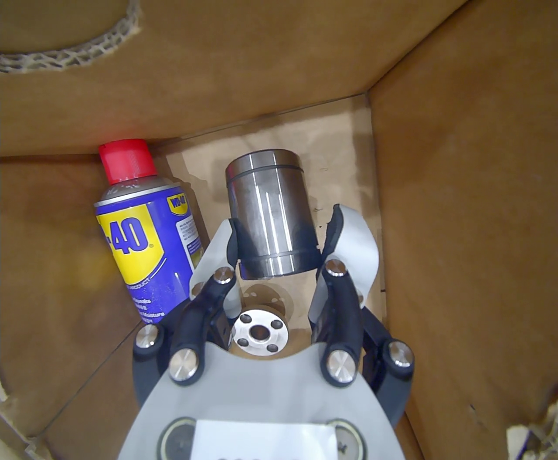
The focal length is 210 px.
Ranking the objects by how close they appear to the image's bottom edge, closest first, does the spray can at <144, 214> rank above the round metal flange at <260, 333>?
No
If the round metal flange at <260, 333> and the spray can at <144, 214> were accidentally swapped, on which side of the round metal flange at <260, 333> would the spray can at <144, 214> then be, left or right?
Right
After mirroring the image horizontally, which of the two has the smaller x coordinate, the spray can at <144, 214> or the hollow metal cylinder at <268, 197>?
The hollow metal cylinder
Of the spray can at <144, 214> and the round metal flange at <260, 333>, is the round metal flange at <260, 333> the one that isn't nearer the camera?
Yes
